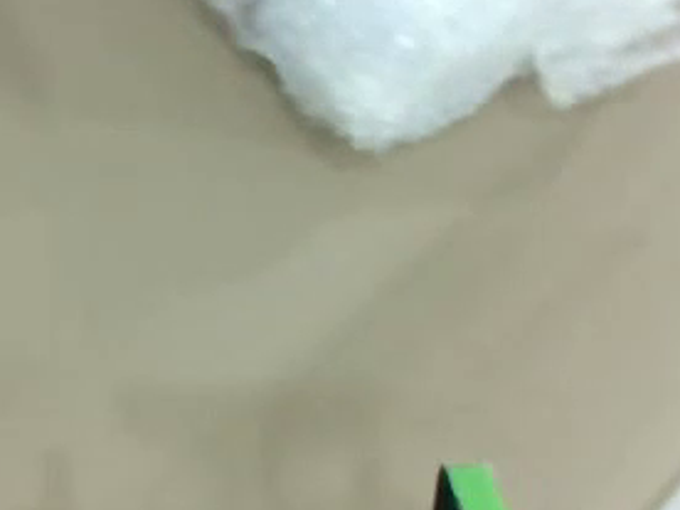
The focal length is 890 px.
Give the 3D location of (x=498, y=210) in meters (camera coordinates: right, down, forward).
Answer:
(0.055, -0.015, 0.305)

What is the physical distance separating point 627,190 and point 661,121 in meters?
0.03

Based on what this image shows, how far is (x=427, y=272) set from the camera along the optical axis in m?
0.30

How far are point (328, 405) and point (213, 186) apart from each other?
7.9cm

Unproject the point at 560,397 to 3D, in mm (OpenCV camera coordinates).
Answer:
(78, 49, 305)

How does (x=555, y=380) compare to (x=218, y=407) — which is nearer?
(x=218, y=407)

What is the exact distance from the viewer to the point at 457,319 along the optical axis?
298 millimetres

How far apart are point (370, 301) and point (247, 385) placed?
4.8 centimetres

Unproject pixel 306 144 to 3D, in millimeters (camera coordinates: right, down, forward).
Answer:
(-10, -36, 290)

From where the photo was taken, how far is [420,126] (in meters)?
0.26

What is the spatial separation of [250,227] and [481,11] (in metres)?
0.10

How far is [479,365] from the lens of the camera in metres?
0.30

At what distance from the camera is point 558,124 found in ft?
1.03

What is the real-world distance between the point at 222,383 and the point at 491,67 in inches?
4.93

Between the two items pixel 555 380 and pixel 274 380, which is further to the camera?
pixel 555 380

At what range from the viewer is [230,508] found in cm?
27.5

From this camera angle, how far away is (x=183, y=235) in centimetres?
27.8

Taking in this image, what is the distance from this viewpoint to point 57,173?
0.885 feet

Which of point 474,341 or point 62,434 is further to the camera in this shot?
point 474,341

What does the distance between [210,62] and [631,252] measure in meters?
0.16

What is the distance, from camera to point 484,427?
0.30m
